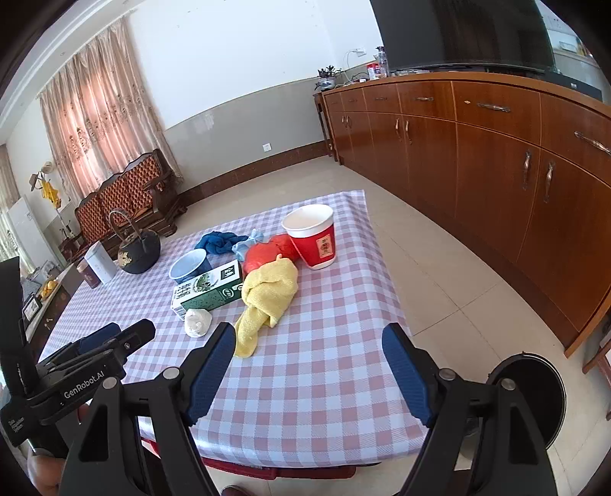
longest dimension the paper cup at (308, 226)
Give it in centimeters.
I'd say 9.4 centimeters.
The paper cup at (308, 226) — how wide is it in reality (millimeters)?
It measures about 61 millimeters.
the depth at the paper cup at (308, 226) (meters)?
0.324 meters or so.
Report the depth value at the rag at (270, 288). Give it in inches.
The depth is 11.3 inches.
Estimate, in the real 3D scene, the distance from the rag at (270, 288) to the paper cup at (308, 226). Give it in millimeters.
The distance is about 102 millimeters.
